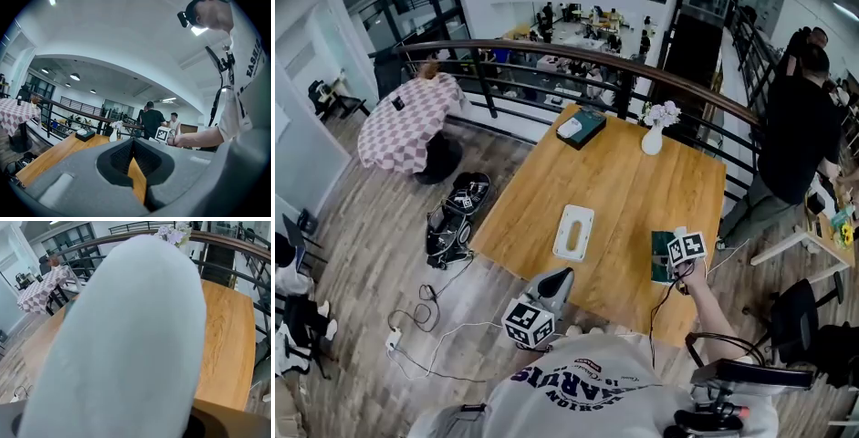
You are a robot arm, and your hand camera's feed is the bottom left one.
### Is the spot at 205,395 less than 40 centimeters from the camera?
yes

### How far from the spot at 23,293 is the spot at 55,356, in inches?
About 90.2 inches, straight-line.

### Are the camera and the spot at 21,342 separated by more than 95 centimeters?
yes

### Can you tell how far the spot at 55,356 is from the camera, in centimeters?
Around 5.9 centimeters.

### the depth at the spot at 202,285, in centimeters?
About 59.2 centimeters from the camera.

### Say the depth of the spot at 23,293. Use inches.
Approximately 51.4 inches.

